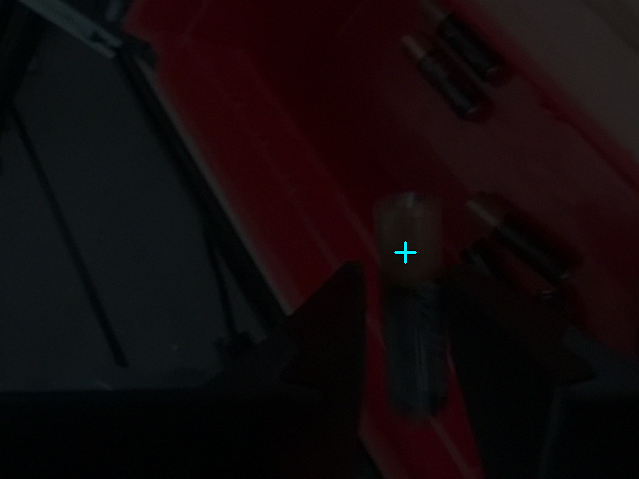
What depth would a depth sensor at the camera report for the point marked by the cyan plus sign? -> About 10.2cm
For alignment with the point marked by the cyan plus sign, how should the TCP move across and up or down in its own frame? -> 0.2cm left and 0.9cm up
